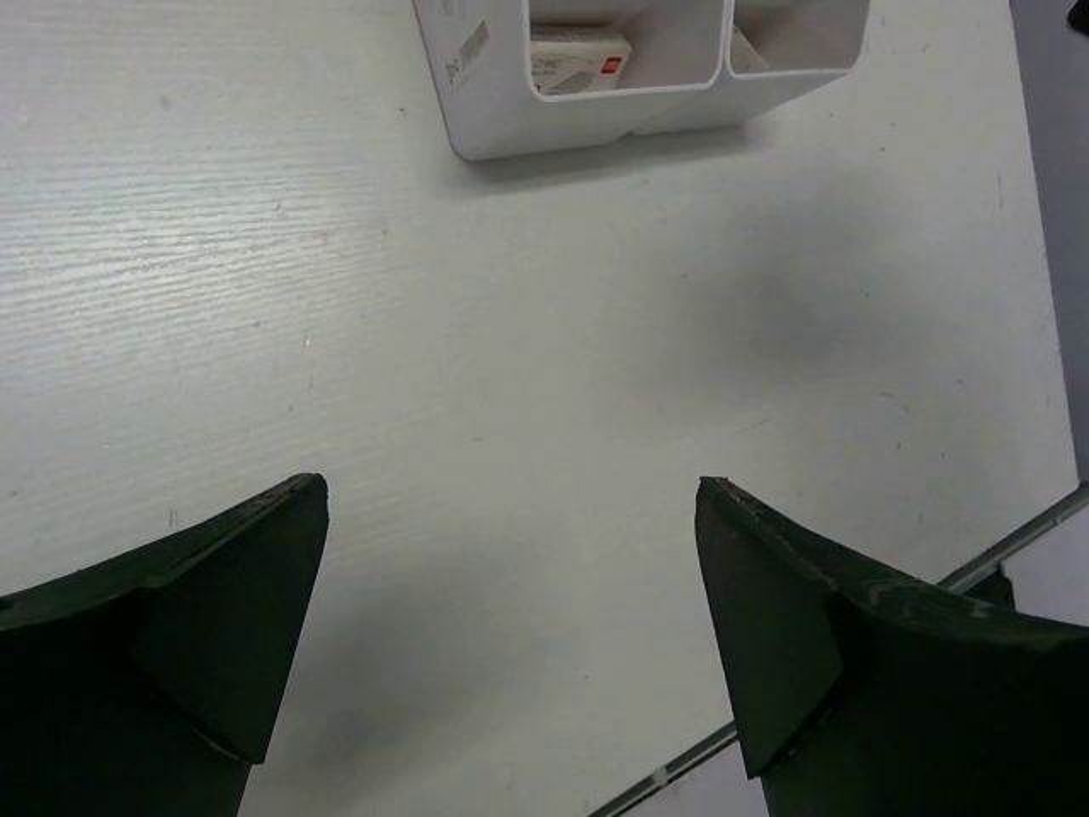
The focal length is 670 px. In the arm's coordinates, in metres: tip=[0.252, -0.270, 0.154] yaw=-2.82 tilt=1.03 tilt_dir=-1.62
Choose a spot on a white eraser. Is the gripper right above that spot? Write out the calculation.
White eraser: pixel (572, 60)
Where the gripper would land: (341, 468)
Error right in the image ≈ 0.087 m
Error up in the image ≈ 0.176 m
Image right, in the arm's axes = (cos(yaw), sin(yaw)) = (cos(-2.82), sin(-2.82)) = (-0.949, -0.316)
Image up, in the arm's axes = (-sin(yaw), cos(yaw)) = (0.316, -0.949)
Move = error right · image right + error up · image up = 0.087 · (-0.949, -0.316) + 0.176 · (0.316, -0.949) = (-0.027, -0.195) m
New position = tip + move = (0.252, -0.270) + (-0.027, -0.195) = (0.225, -0.465) m
Length of the move = √((-0.027)² + (-0.195)²) = 0.197 m
Lined up (within 0.02 m)? 0.197 ≥ 0.02, so no
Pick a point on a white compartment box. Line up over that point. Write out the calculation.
White compartment box: pixel (678, 84)
Where the gripper would land: (341, 468)
Error right in the image ≈ 0.128 m
Error up in the image ≈ 0.167 m
Image right, in the arm's axes = (cos(yaw), sin(yaw)) = (cos(-2.82), sin(-2.82)) = (-0.949, -0.316)
Image up, in the arm's axes = (-sin(yaw), cos(yaw)) = (0.316, -0.949)
Move = error right · image right + error up · image up = 0.128 · (-0.949, -0.316) + 0.167 · (0.316, -0.949) = (-0.069, -0.199) m
New position = tip + move = (0.252, -0.270) + (-0.069, -0.199) = (0.183, -0.469) m
Length of the move = √((-0.069)² + (-0.199)²) = 0.211 m
Lined up before the move (within 0.02 m)? 0.211 ≥ 0.02, so no
